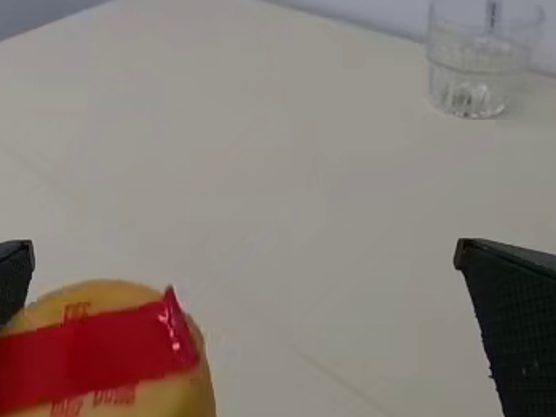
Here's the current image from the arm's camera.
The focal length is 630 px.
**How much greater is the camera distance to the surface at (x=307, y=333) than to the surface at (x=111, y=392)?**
Approximately 27.9 cm.

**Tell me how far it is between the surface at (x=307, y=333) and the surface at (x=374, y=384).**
Approximately 4.4 cm.

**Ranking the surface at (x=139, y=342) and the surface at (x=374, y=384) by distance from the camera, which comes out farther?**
The surface at (x=374, y=384).

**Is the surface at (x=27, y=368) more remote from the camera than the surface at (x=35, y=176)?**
No.

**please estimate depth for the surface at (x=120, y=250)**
Approximately 39.7 cm.

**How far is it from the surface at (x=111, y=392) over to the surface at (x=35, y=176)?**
Approximately 42.8 cm.

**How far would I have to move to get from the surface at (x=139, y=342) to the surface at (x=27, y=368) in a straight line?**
Approximately 1.4 cm.

